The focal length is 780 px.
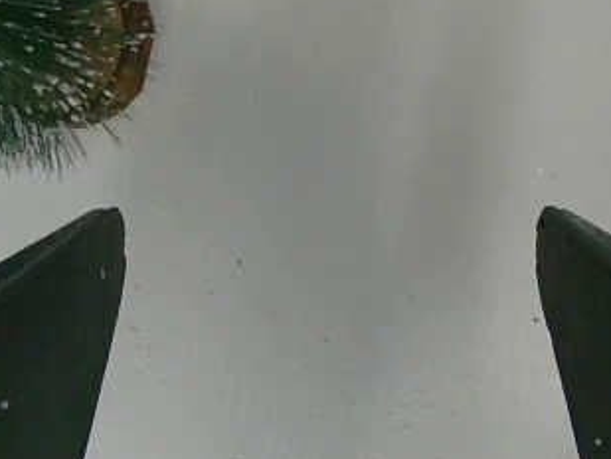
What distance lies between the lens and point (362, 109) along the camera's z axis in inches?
12.98

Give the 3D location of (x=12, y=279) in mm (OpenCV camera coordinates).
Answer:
(-41, 7, 109)

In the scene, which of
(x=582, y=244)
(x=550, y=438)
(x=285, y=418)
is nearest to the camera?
(x=582, y=244)

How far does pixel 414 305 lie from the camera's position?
0.324 m

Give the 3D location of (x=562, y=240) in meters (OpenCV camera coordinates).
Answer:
(0.043, 0.002, 0.130)

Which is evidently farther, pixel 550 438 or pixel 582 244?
pixel 550 438

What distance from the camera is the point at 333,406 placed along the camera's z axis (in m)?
0.331

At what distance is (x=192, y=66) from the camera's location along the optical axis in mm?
349

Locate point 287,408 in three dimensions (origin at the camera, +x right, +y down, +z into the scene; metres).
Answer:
(-0.008, 0.074, 0.336)

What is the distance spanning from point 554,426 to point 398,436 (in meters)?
0.062

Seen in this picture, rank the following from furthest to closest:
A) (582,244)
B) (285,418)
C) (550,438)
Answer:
(285,418) → (550,438) → (582,244)

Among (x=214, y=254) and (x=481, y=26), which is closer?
(x=481, y=26)

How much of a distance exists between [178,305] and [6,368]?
0.812ft

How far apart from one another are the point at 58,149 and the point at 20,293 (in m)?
0.271

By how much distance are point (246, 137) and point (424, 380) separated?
0.128m

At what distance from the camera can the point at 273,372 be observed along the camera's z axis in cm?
33.7

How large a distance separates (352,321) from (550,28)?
14.8 centimetres

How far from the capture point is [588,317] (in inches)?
4.72

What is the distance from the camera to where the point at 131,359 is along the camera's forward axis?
353 mm

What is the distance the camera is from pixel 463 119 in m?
0.320

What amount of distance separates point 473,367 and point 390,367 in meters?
0.034

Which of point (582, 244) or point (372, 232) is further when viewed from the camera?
point (372, 232)

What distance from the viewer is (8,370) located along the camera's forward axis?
10.2cm
